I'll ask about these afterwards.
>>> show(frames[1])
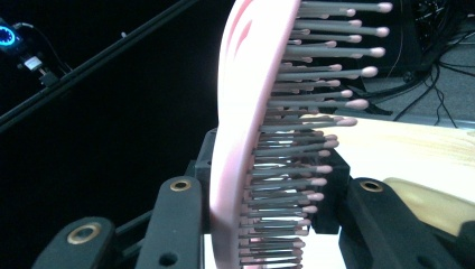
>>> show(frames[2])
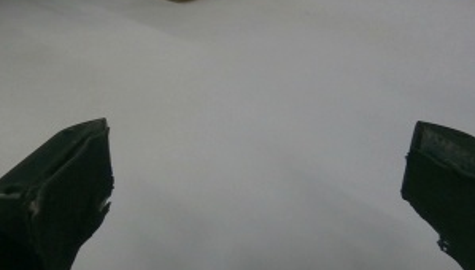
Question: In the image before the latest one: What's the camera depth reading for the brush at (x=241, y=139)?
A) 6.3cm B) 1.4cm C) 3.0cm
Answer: A)

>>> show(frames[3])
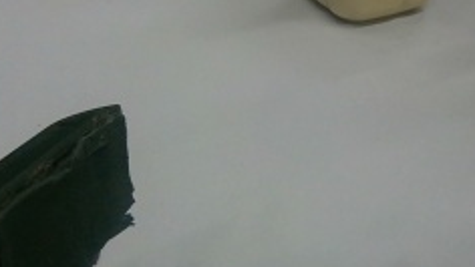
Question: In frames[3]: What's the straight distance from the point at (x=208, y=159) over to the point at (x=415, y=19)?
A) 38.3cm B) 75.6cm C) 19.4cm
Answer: C)

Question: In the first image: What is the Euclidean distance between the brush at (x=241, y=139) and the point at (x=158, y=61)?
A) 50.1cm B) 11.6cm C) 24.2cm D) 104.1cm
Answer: D)

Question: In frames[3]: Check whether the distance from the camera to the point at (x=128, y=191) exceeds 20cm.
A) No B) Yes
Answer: A)

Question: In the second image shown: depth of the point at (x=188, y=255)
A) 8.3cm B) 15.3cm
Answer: B)

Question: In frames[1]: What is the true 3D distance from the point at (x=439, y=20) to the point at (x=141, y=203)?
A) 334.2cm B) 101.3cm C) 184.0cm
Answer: C)

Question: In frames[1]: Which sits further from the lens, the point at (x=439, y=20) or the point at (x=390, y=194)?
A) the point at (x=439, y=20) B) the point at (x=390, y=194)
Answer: A)

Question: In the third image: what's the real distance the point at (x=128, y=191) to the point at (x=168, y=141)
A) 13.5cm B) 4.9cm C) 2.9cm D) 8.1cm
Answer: A)

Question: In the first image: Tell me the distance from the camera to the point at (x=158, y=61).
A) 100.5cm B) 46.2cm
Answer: A)

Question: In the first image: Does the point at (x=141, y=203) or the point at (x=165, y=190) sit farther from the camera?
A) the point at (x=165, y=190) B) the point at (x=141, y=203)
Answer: B)

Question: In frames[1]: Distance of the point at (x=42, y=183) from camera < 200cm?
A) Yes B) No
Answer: A)

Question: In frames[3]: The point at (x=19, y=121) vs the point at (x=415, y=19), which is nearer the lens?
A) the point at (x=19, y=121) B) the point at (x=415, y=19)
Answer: A)

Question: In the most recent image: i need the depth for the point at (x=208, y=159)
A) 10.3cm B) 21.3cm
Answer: B)

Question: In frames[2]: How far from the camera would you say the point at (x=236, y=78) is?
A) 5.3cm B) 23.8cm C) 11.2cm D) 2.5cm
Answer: B)

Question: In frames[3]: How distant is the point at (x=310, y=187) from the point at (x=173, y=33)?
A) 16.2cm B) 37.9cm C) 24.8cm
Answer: A)

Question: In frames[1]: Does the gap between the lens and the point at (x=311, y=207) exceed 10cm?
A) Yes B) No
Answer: B)

